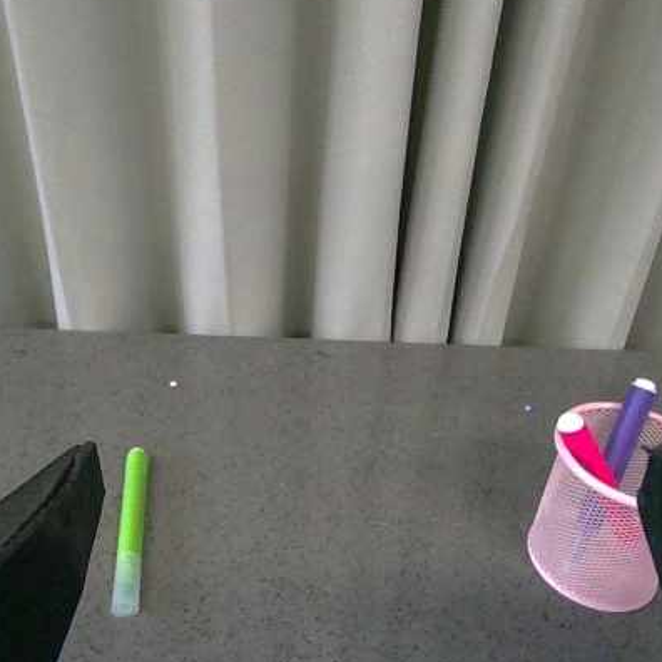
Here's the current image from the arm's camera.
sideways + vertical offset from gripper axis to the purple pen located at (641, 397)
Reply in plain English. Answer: To center the purple pen located at (641, 397) on the tool axis, the gripper moves 18.2 centimetres to the right and 15.0 centimetres down.
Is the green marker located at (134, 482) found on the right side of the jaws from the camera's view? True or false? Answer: False
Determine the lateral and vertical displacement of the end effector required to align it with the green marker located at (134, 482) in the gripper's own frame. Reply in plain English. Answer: To center the green marker located at (134, 482) on the tool axis, the gripper moves 12.7 centimetres to the left and 25.4 centimetres down.
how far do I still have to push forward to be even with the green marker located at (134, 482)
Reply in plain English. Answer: Measured along the approach axis, the fingertips are short of the green marker located at (134, 482) by 27.3 centimetres.
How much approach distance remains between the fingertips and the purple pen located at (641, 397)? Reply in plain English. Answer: The forward offset of the purple pen located at (641, 397) from the gripper's fingertips along the tool axis is 22.9 centimetres.
